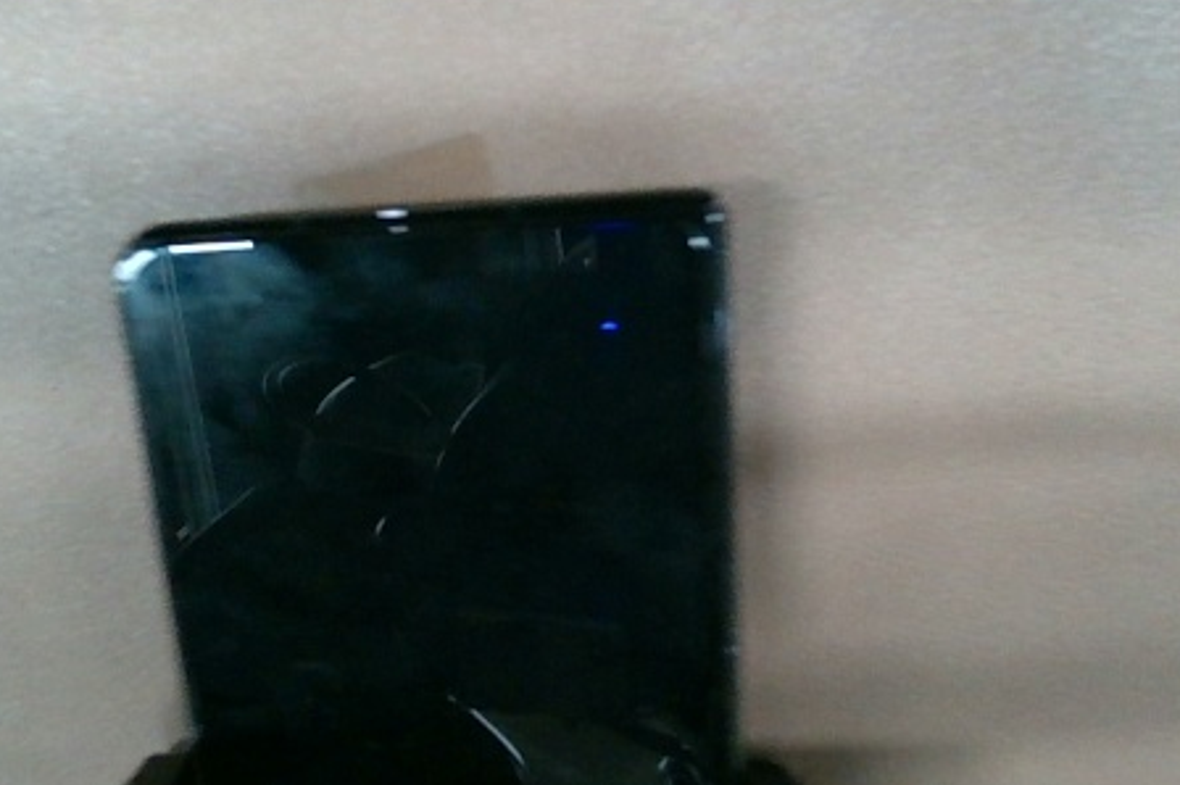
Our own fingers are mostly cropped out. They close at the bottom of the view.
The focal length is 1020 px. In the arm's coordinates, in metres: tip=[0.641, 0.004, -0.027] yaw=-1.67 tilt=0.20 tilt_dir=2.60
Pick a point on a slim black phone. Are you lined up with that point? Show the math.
Slim black phone: at (454, 594)
Going straight down, the gripper lands at: (473, 779)
Gap right in the picture ~ 0.003 m
Gap up in the picture ~ 0.048 m
Picture right, in the arm's axes = (cos(yaw), sin(yaw)) = (cos(-1.67), sin(-1.67)) = (-0.099, -0.995)
Picture up, in the arm's axes = (-sin(yaw), cos(yaw)) = (0.995, -0.099)
Move = gap right * picture right + gap up * picture up = 0.003 * (-0.099, -0.995) + 0.048 * (0.995, -0.099) = (0.047, -0.008) m
Goal = tip + move = (0.641, 0.004) + (0.047, -0.008) = (0.688, -0.004) m
Distance to move = sqrt(0.047**2 + (-0.008)**2) = 0.048 m
Lined up (within 0.02 m)? 0.048 >= 0.02, so no
